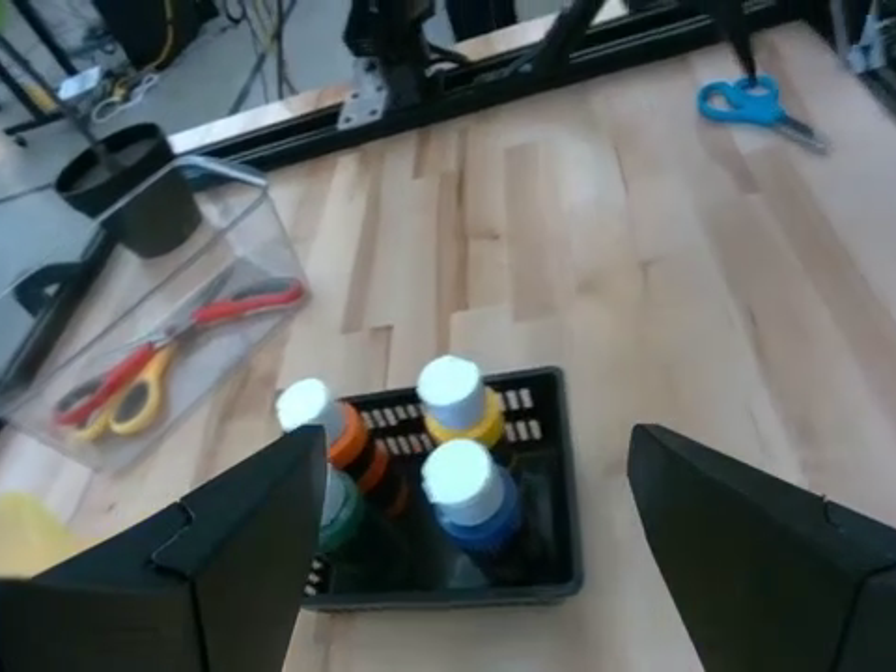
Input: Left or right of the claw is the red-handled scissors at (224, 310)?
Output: Left
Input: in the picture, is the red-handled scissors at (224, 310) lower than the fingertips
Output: No
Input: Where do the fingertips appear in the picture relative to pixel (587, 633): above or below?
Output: Above
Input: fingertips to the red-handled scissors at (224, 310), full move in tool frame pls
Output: Left by 6.2 inches, down by 2.9 inches, forward by 12.9 inches
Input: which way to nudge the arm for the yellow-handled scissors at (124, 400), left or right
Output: Left
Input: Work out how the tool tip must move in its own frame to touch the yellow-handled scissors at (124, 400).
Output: Left by 8.6 inches, down by 4.8 inches, forward by 10.9 inches
